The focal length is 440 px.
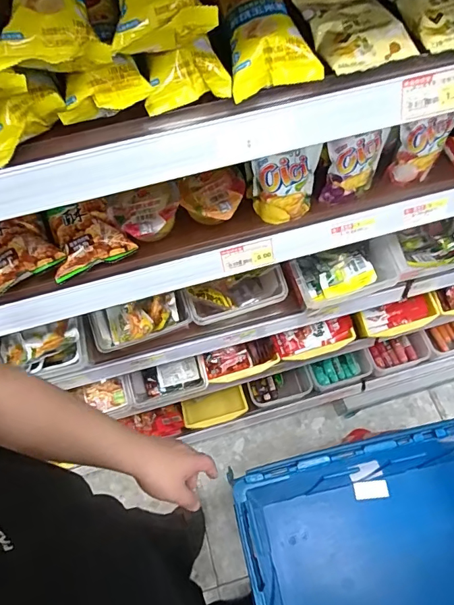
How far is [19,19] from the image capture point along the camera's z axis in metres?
0.32

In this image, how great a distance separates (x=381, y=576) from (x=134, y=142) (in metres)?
0.86

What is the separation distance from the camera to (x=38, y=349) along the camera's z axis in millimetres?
683

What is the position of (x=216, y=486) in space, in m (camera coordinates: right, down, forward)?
(-0.032, 0.544, 1.307)

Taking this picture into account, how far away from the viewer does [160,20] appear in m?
0.33

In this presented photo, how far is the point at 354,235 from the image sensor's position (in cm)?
59.8

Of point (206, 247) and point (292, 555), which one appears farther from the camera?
point (292, 555)

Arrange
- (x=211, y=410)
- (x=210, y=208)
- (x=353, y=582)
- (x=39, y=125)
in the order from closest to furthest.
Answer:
(x=39, y=125) → (x=210, y=208) → (x=353, y=582) → (x=211, y=410)

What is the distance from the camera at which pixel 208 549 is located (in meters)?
1.26

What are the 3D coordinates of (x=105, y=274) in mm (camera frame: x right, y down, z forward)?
(-153, -35, 557)

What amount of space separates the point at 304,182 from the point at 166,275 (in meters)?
0.21

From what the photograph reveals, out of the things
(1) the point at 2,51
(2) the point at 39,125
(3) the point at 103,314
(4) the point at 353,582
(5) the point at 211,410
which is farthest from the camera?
(5) the point at 211,410

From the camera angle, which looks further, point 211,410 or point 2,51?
point 211,410

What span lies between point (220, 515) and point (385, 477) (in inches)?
23.23

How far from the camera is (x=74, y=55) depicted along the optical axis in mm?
328

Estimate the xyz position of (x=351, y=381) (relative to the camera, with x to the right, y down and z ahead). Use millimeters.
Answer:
(352, 223, 1234)

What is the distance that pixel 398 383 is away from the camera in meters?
1.33

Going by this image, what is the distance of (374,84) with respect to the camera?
408 millimetres

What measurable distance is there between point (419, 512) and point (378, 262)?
50.8 cm

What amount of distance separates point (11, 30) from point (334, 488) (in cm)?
87.8

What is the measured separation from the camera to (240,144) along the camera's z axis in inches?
16.09

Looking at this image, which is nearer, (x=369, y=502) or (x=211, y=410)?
(x=369, y=502)

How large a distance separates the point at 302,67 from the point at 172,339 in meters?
0.54
